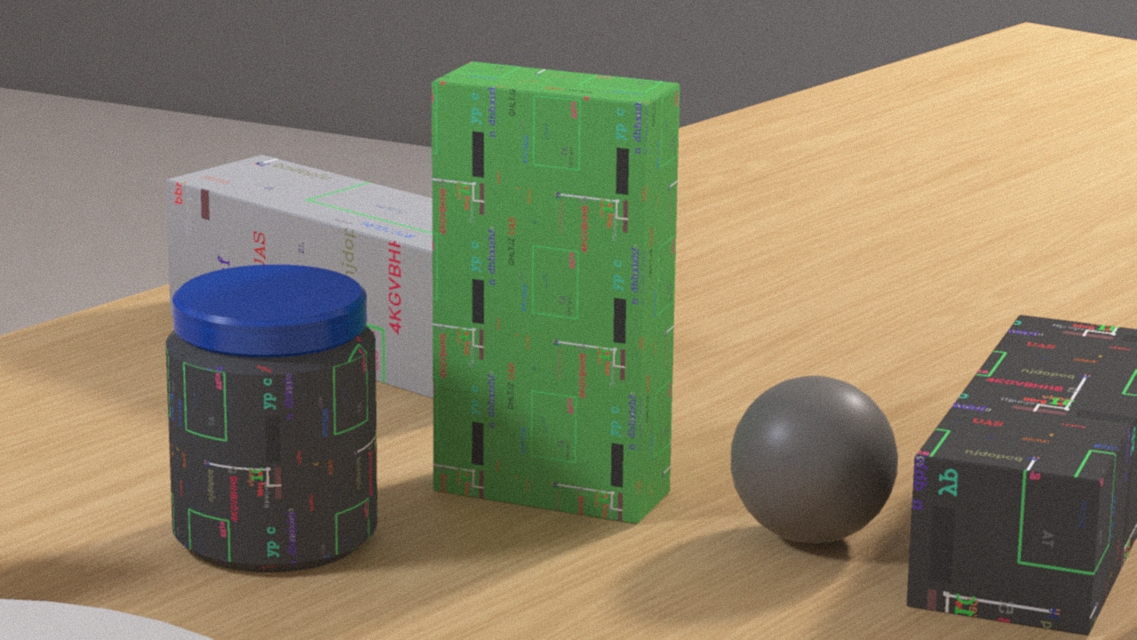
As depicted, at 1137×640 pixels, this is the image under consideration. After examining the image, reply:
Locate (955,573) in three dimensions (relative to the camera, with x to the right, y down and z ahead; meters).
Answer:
(0.145, 0.095, 1.051)

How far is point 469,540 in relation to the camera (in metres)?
1.120

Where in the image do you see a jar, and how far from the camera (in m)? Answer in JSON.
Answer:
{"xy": [272, 417], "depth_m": 1.061}

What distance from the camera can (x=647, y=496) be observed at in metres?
1.143

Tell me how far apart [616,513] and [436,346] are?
10.0 cm

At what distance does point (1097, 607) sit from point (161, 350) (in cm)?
49.4

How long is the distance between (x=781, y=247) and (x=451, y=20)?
3416 mm

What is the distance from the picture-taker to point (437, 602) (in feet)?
3.486

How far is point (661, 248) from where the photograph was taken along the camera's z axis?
3.673 feet

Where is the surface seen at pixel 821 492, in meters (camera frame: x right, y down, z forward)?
(0.098, 0.067, 1.085)

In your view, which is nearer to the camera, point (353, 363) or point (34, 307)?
point (353, 363)

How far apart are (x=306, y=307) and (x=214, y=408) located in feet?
0.171

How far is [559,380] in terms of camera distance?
1131 mm

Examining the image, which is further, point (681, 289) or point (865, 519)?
point (681, 289)

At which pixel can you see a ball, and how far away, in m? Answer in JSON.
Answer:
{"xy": [814, 460], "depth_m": 1.083}

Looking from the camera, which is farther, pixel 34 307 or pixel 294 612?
pixel 34 307

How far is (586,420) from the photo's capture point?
3.713 ft

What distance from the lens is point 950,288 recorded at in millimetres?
1443

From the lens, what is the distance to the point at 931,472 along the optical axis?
104.3 cm
